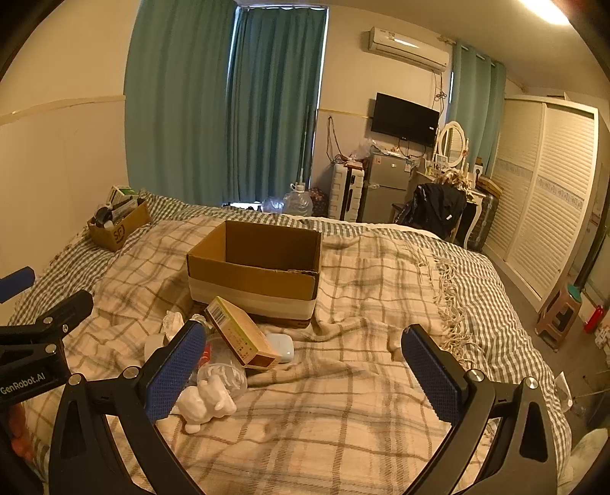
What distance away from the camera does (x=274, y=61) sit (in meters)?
1.807

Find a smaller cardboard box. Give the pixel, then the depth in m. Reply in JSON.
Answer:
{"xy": [121, 226], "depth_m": 0.585}

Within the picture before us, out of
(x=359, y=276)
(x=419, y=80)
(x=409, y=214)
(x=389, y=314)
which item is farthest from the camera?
(x=419, y=80)

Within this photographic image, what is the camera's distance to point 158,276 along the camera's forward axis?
1.411ft

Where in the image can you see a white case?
(280, 347)

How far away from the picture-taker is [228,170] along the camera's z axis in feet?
7.749

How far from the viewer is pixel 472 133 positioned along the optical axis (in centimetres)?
190.8

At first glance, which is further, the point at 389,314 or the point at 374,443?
the point at 389,314

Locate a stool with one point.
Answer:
(558,316)

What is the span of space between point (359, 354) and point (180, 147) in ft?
5.468

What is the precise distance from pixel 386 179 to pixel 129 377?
2260 mm

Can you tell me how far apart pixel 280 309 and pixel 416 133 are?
249.1 centimetres

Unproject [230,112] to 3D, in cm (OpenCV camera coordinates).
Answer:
(-77.9, -149.3, 204.0)

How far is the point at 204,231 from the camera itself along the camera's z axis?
57.3 cm

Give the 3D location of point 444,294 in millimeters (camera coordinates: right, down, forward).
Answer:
(336, 93, 490)

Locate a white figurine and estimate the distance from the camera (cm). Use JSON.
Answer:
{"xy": [204, 402], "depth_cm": 18.9}

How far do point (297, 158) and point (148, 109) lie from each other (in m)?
1.696

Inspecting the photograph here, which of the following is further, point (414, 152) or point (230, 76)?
point (414, 152)

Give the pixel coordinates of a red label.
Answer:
(205, 355)

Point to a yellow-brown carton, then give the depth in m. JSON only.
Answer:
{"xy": [242, 335], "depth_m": 0.266}

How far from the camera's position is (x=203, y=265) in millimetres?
348

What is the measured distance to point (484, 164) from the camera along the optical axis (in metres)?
2.088

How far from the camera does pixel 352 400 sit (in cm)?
21.4
